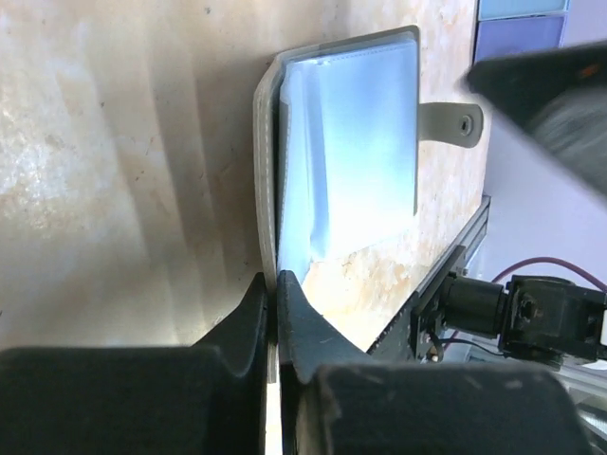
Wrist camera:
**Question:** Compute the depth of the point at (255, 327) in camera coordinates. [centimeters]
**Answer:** ~9.2 centimeters

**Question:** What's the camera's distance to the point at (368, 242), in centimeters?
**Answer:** ~21.2 centimeters

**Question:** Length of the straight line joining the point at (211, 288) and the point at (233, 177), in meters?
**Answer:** ~0.044 meters

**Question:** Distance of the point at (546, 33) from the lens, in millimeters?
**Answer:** ~420 millimeters

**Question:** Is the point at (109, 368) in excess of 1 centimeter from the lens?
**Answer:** Yes

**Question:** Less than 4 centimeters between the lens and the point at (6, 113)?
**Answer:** No

